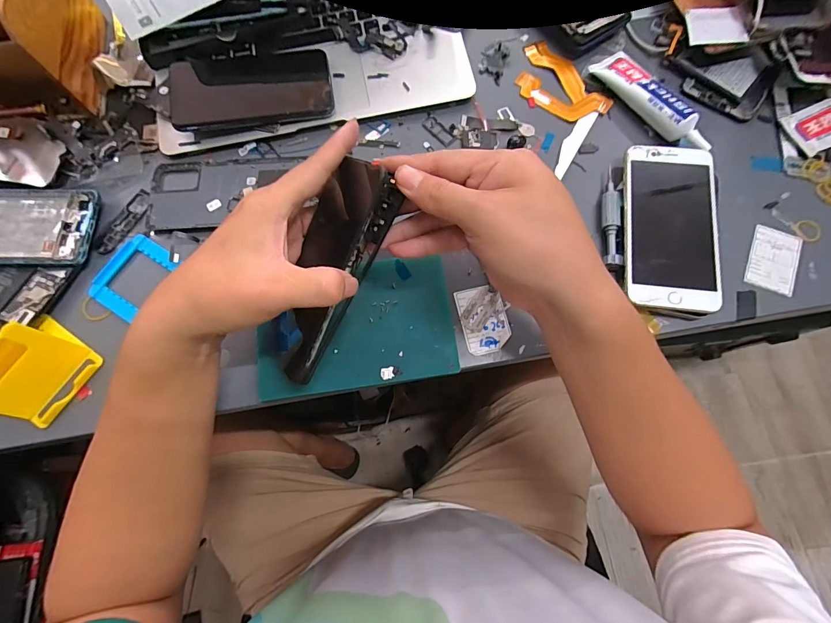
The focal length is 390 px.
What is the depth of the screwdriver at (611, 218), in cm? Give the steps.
Edges: (611, 168), (614, 278)
Real size across the view ~ 10.1 cm
Size in the image = sqrt((614 - 611)**2 + (278 - 168)**2) = 110 px
Distance from the camera = focal length * real size / size in the image = 390 * 10.1 / 110 = 35.8 cm
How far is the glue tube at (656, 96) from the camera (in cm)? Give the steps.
Edges: (601, 60), (709, 151)
Real size across the view ~ 14.0 cm
Size in the image = sqrt((709 - 601)**2 + (151 - 60)**2) = 141 px
Distance from the camera = focal length * real size / size in the image = 390 * 14.0 / 141 = 38.7 cm
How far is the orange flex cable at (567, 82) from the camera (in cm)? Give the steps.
Edges: (523, 49), (608, 110)
Real size across the view ~ 10.9 cm
Size in the image = sqrt((608 - 523)**2 + (110 - 49)**2) = 105 px
Distance from the camera = focal length * real size / size in the image = 390 * 10.9 / 105 = 40.5 cm
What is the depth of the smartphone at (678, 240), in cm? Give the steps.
Edges: (671, 147), (673, 312)
Real size across the view ~ 14.6 cm
Size in the image = sqrt((673 - 671)**2 + (312 - 147)**2) = 165 px
Distance from the camera = focal length * real size / size in the image = 390 * 14.6 / 165 = 34.5 cm
